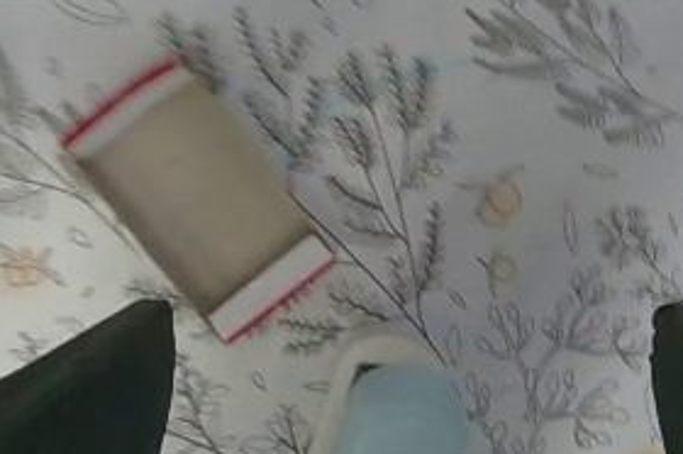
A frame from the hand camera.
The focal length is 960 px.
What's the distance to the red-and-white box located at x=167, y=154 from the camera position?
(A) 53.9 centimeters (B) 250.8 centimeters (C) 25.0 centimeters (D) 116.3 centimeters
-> (C) 25.0 centimeters
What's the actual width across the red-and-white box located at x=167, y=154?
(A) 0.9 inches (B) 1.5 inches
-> (B) 1.5 inches
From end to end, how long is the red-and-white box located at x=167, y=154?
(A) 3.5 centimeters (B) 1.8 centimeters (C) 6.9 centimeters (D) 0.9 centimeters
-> (C) 6.9 centimeters
